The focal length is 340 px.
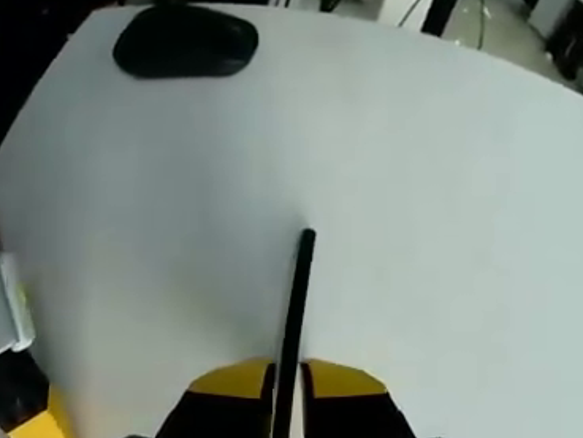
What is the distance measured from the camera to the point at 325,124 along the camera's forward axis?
192mm

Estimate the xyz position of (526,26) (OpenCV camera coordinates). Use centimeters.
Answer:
(257.3, -199.9, 249.2)

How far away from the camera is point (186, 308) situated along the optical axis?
5.14 inches

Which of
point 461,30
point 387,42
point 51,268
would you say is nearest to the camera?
point 51,268

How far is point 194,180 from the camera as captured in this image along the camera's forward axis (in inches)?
6.33

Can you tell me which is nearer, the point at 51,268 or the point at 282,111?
the point at 51,268

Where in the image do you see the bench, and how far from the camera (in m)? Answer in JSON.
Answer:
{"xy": [466, 203], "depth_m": 0.181}

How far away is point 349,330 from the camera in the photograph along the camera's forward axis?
0.137m

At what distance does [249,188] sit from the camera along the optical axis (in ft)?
0.536

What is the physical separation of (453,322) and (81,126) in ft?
0.758

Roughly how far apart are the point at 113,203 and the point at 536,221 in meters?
0.257

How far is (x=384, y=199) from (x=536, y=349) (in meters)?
0.127

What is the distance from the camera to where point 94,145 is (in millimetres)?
162

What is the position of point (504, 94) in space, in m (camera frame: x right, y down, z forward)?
(0.205, -0.114, 0.257)

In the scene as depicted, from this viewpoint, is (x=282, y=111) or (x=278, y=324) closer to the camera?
(x=278, y=324)

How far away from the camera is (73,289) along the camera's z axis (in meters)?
0.124

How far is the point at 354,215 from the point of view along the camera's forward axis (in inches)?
6.49

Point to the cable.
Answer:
(300, 299)

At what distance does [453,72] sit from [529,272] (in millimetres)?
185
